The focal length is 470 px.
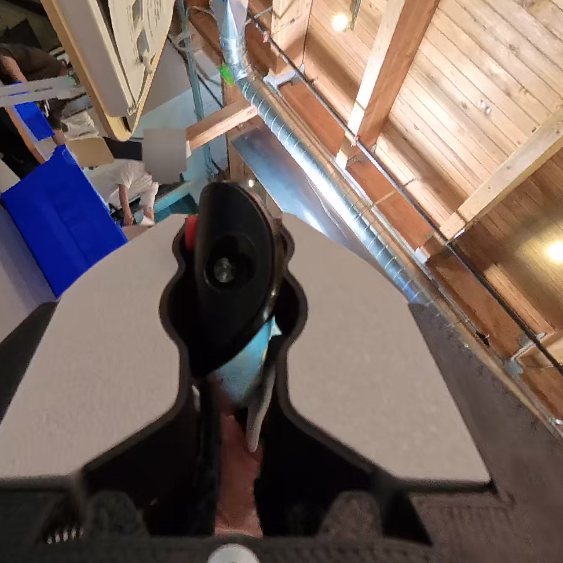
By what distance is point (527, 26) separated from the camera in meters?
2.828

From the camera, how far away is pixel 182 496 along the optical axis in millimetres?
96

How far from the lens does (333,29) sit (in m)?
4.308

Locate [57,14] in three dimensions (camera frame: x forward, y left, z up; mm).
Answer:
(311, 164, 195)

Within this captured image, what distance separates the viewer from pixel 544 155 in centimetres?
287.2

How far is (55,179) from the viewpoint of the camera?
541 millimetres

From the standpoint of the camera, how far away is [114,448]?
0.065 m

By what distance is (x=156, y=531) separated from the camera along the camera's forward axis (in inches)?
3.65

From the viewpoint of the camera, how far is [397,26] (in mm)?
3147

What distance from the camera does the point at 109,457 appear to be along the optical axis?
64 mm

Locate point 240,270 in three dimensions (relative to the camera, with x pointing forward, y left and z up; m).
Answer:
(0.095, 0.009, 0.003)

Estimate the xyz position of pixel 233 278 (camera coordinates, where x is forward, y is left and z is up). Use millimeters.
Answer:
(95, 11, 1)
